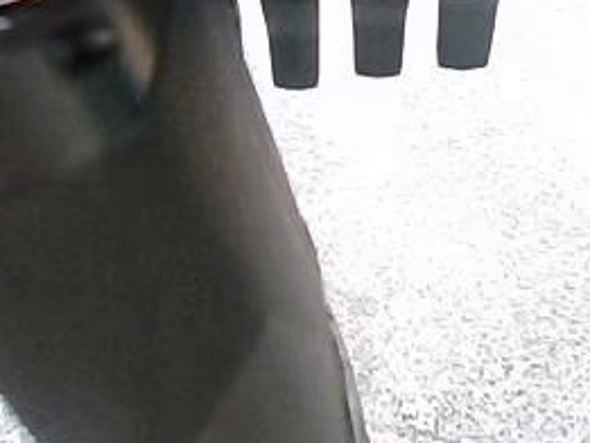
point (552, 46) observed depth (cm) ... 57.1
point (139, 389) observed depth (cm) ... 8.0
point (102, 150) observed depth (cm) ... 6.3
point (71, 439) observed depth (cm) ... 8.4
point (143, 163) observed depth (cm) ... 6.5
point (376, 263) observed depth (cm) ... 50.3
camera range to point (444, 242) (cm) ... 50.5
